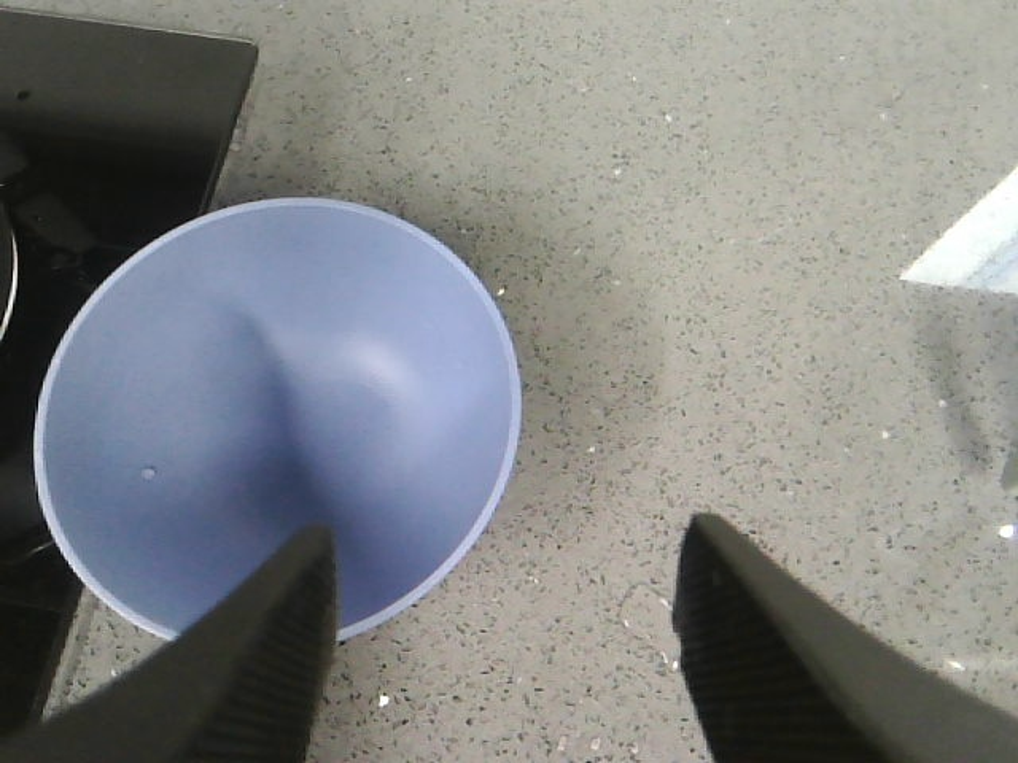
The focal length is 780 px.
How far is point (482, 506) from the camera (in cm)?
23.7
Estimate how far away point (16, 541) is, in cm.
29.7
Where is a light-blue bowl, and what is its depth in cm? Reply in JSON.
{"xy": [239, 431], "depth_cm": 30.5}
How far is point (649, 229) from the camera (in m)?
0.36
